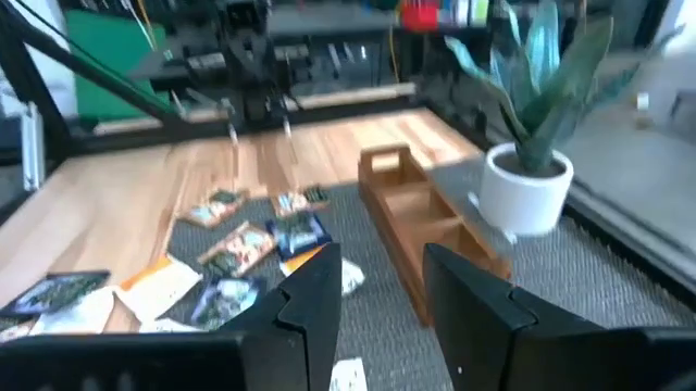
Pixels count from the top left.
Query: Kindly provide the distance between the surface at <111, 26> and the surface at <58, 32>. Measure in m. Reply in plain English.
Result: Around 3.037 meters, point to point.
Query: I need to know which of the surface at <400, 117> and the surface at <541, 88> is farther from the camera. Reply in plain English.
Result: I think the surface at <400, 117>.
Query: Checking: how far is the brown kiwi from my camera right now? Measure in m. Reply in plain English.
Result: I don't see the brown kiwi anywhere in the frame.
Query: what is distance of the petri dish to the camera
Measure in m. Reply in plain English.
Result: I can't spot any petri dish.
